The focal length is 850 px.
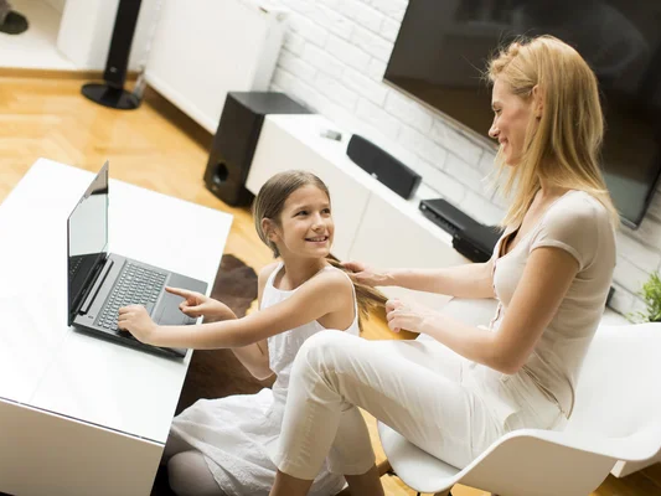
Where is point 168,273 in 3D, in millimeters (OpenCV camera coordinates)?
(-415, 65, 2171)

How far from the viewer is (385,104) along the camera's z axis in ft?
11.9

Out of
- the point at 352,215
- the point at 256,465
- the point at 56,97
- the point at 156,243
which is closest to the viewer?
the point at 256,465

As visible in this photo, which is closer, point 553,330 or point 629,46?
point 553,330

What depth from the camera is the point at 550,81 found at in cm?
163

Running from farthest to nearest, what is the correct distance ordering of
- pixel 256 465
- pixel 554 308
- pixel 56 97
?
pixel 56 97 → pixel 256 465 → pixel 554 308

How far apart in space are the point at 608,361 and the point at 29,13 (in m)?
4.28

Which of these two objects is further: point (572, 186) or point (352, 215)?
point (352, 215)

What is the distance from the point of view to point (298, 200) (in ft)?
6.22

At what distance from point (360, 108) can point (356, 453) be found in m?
2.18

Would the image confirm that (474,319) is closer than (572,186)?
No

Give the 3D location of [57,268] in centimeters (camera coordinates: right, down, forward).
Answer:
(-68, 5, 210)

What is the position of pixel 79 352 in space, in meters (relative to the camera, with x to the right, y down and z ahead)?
(-0.52, 0.22, 1.77)

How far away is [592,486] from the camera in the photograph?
159cm

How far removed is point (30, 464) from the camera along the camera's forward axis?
168 cm

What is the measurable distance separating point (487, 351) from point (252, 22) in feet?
8.81

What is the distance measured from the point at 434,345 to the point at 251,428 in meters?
0.48

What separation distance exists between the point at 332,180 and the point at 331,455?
173cm

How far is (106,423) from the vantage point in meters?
1.61

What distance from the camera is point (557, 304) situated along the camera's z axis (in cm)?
157

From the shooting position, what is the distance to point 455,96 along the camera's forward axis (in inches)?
127

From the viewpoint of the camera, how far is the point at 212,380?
8.12 ft

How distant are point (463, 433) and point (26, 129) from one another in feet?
9.20
